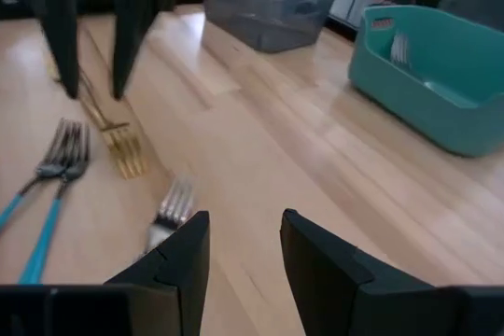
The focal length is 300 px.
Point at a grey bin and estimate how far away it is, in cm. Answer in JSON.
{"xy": [276, 26], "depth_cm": 41.5}
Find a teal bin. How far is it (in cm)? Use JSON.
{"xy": [478, 62], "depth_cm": 35.9}
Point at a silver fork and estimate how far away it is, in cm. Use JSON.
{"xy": [175, 208], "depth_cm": 22.9}
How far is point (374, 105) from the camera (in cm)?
36.0
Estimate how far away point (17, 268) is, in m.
0.188
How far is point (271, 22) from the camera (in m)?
0.409
